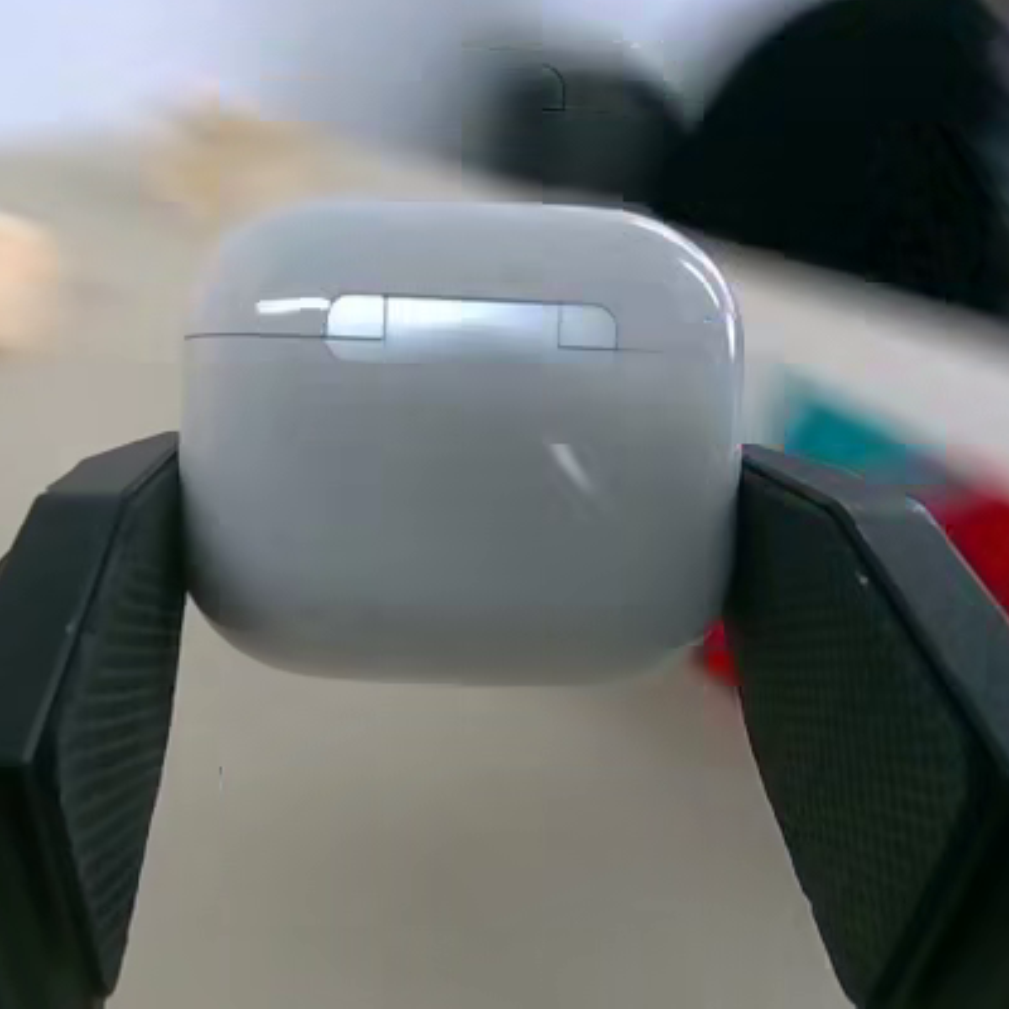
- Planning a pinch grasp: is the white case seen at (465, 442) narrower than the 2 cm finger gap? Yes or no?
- No.
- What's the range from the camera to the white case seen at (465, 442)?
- Around 88 mm.
